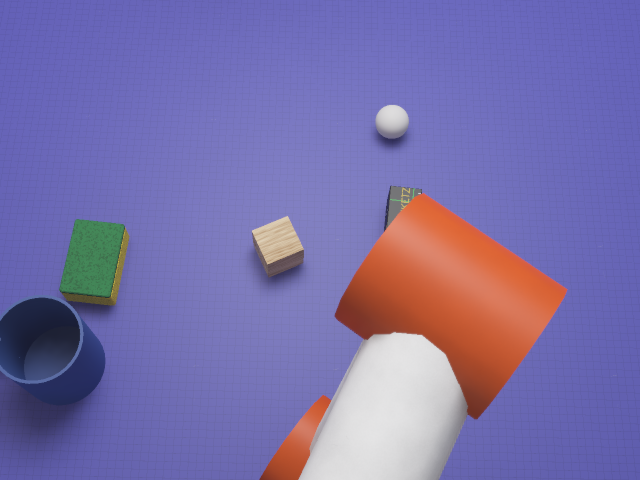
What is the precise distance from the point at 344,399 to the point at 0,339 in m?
0.473

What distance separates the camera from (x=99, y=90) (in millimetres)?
1074

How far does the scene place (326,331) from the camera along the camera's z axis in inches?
38.14

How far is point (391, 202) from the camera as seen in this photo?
976 millimetres

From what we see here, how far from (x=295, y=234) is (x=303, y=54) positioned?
0.264 m

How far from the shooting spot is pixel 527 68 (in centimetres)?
110.0

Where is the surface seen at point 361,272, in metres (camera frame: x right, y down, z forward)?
(0.024, 0.019, 0.519)

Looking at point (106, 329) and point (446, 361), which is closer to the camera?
point (446, 361)

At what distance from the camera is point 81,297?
3.135 feet

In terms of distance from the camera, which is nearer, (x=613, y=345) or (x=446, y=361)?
(x=446, y=361)

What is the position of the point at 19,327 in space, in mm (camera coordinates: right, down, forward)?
(-308, 90, 903)

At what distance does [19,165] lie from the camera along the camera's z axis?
3.395 ft

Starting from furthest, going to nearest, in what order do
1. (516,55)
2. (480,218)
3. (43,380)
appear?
(516,55) → (480,218) → (43,380)

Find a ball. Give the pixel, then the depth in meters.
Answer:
(392, 121), 1.025 meters

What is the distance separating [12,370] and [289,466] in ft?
1.102

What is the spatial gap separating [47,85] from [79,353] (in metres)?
0.388

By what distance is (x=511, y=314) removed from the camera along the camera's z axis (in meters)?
0.503

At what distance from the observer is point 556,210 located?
102.9cm
